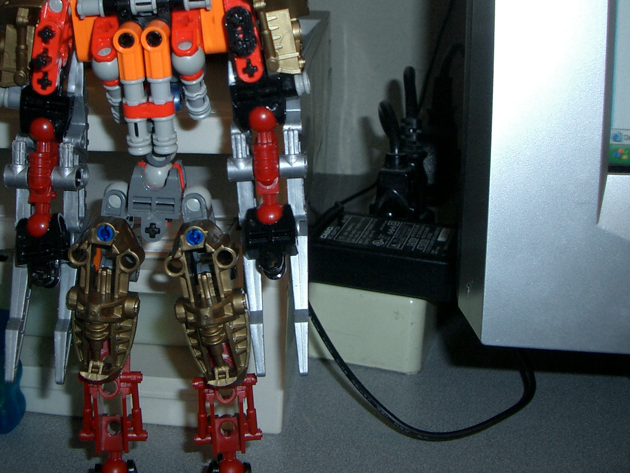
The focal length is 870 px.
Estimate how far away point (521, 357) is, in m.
0.426
